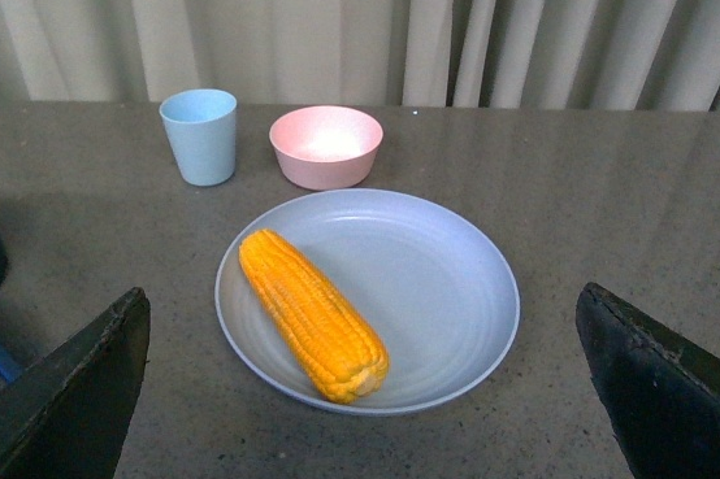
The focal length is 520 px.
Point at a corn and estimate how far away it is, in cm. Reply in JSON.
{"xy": [339, 352], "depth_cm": 31.5}
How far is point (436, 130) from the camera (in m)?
0.649
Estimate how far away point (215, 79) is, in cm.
70.9
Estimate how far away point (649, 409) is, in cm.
8.1
